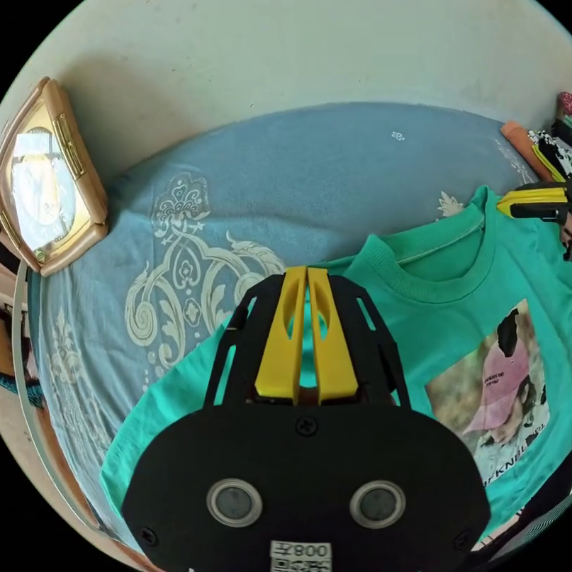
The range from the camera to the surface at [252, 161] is 317 mm.
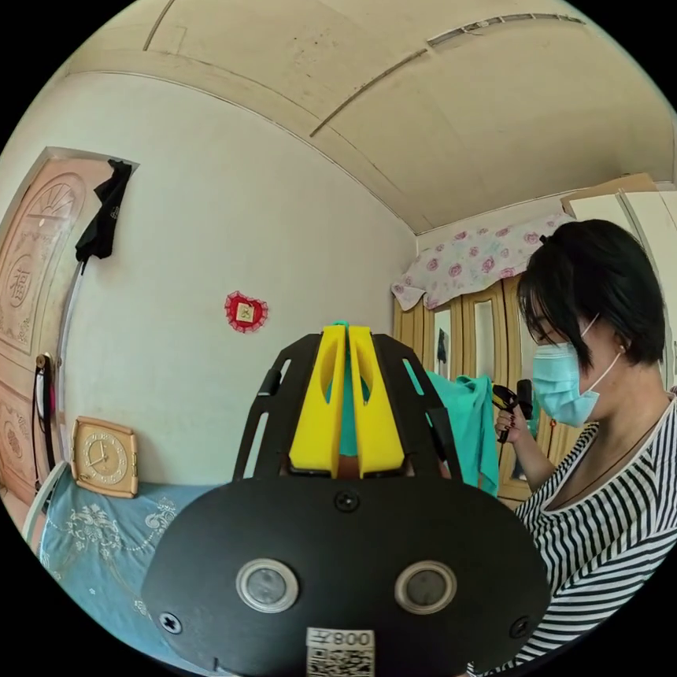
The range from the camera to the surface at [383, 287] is 2592 mm.
